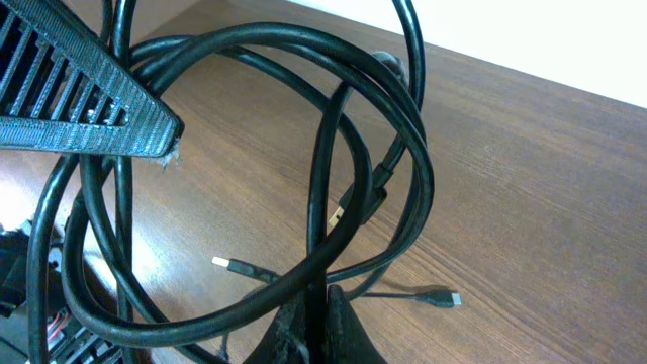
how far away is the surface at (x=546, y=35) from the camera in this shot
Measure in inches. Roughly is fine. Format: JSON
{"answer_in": 21}

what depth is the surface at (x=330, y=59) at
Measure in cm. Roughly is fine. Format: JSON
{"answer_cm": 11}

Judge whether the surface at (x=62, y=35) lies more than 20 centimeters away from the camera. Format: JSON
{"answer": false}

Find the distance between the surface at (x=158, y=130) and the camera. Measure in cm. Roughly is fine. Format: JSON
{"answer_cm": 11}

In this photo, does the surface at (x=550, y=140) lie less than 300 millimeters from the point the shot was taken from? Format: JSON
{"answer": false}

